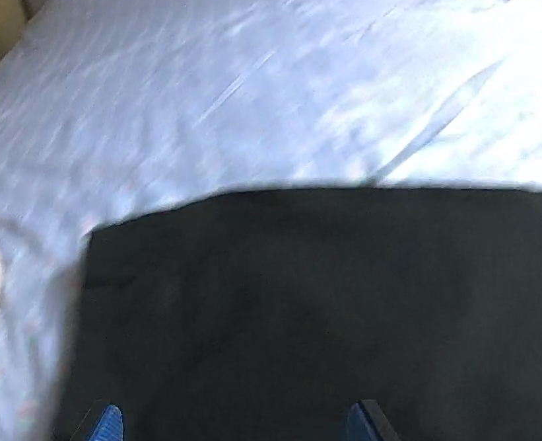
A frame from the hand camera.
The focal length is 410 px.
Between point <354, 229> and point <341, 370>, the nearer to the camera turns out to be point <341, 370>.
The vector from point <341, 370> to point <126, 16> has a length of 99.0 cm.
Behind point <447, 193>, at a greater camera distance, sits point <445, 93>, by 11.8 cm.
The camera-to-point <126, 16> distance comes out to 90.6 cm.
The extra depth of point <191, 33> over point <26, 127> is 10.8 cm.
